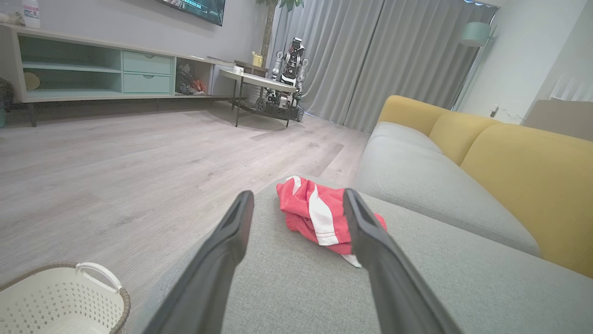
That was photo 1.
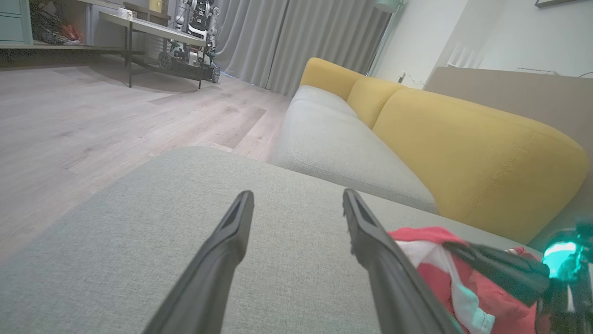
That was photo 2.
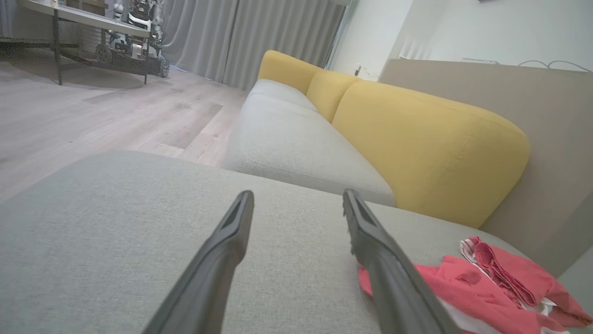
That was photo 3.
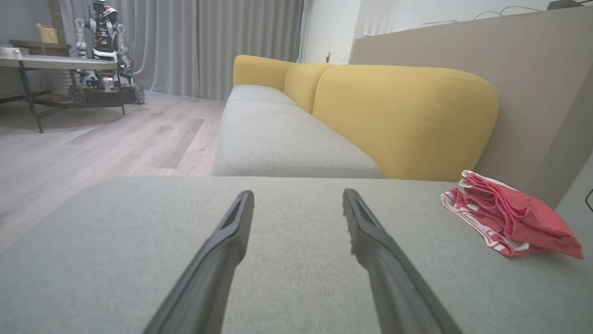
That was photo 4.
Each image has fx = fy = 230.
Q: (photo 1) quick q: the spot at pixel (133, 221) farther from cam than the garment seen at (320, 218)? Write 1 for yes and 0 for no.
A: 1
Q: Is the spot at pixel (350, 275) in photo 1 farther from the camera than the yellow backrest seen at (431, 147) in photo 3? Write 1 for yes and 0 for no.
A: 0
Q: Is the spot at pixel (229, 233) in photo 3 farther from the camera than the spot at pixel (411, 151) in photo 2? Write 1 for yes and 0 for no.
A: 0
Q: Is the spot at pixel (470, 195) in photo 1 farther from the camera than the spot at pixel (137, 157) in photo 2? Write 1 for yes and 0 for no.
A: 0
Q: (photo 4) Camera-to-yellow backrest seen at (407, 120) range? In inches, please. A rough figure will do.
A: 30 in
